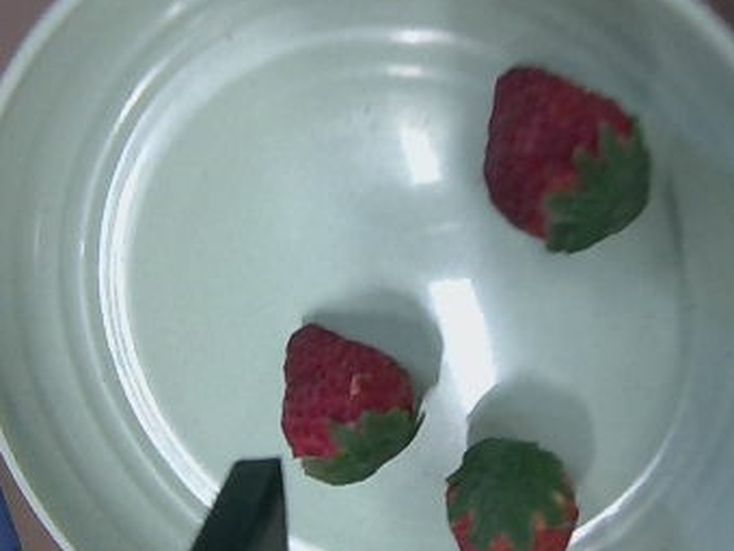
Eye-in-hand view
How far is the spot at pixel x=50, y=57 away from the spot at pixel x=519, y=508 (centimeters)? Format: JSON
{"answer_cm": 14.9}
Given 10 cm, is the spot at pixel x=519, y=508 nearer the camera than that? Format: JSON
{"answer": false}
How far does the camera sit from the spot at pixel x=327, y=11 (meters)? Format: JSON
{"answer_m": 0.230}
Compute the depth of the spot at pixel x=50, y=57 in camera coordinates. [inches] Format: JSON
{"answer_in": 9.1}
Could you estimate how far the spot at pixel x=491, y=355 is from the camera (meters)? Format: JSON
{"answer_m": 0.251}
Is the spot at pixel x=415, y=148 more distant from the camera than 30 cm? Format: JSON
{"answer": false}
